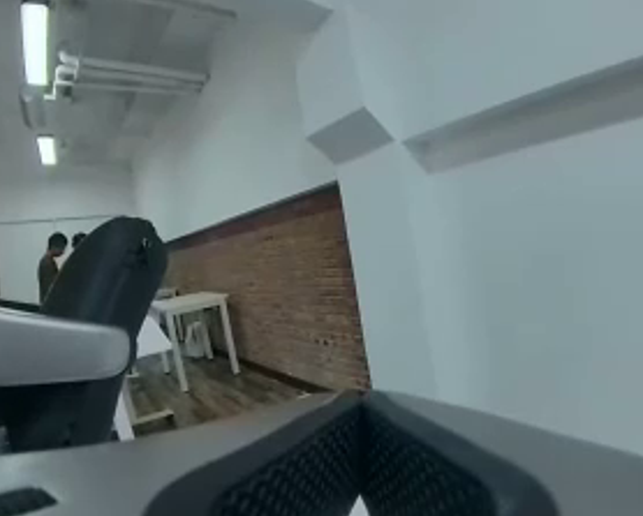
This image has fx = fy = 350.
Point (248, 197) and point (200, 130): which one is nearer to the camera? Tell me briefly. Point (248, 197) sits closer.
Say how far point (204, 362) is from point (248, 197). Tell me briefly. Roughly 184 centimeters.
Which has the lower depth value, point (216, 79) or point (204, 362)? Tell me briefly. Point (216, 79), it seems.
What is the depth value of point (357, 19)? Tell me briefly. Maybe 116 centimeters.
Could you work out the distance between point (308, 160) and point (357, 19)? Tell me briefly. Somewhere around 73 centimeters.
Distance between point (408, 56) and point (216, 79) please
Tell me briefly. Around 178 centimeters, point to point.
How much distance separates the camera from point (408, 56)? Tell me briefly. Approximately 111 centimeters.
